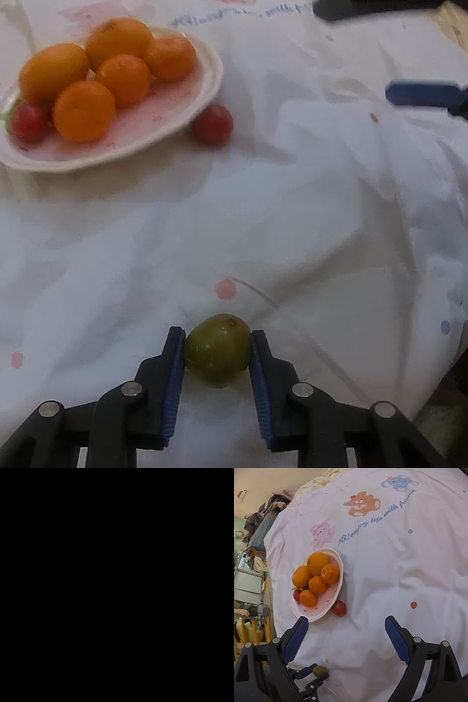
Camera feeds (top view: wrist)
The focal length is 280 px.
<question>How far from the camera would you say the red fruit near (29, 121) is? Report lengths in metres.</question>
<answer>0.148 m</answer>
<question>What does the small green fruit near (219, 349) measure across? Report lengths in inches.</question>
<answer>1.2 in</answer>
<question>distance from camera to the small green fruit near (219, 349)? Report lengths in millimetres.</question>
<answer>107 mm</answer>
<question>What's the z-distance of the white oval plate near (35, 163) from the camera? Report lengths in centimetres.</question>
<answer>14.0 cm</answer>
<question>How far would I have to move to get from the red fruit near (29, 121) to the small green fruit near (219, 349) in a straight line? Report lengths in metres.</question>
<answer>0.200 m</answer>
